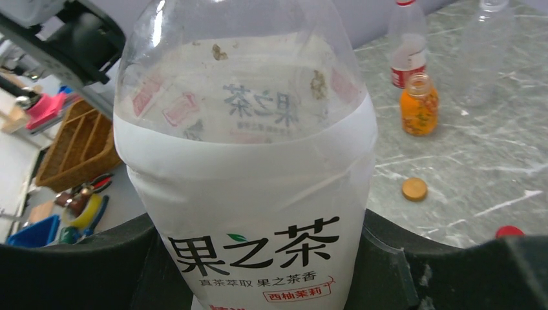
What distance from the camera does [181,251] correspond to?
3.12 inches

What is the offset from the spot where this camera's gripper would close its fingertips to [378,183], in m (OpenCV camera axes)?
(0.187, 0.035, 0.363)

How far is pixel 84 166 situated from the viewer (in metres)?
0.802

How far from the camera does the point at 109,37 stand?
0.368 m

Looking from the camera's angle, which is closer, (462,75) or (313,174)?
(313,174)

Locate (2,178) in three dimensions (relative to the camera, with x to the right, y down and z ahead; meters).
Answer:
(-2.322, 0.209, 2.335)

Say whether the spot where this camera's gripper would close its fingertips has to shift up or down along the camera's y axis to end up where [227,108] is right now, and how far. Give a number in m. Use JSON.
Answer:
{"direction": "up", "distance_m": 0.029}

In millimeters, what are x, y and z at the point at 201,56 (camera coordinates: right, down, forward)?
(-20, -25, 71)

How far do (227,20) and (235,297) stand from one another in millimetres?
83

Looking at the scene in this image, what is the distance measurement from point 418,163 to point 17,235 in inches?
73.31

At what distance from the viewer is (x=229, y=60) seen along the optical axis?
0.070m

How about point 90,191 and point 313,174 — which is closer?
point 313,174

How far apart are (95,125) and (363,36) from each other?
86.8cm

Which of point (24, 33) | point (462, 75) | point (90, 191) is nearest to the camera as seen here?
point (24, 33)

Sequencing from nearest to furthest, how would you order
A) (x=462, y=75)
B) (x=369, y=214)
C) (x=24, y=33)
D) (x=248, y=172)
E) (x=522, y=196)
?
(x=248, y=172) → (x=369, y=214) → (x=24, y=33) → (x=522, y=196) → (x=462, y=75)

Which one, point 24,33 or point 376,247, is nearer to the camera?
point 376,247

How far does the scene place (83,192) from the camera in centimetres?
72.3

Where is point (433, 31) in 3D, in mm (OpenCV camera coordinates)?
(377, -299, 679)

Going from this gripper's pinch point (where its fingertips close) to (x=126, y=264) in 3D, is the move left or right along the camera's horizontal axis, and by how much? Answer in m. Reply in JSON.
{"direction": "left", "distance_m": 0.030}

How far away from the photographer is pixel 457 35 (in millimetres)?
643

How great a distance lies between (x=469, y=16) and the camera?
664mm

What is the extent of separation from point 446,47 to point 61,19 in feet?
2.367

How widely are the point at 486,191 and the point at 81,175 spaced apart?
99.0 cm

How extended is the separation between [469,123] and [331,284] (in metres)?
0.548

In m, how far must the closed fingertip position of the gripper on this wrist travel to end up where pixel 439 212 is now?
0.404

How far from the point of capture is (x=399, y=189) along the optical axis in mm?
492

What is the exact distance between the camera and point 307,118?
0.215ft
